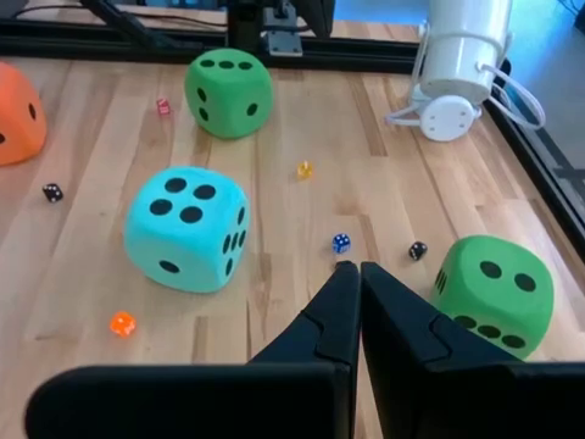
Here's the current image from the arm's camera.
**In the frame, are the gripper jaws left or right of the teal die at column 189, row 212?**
Right

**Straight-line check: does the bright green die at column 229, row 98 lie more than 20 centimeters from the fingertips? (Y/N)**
Y

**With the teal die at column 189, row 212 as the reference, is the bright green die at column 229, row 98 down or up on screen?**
Up

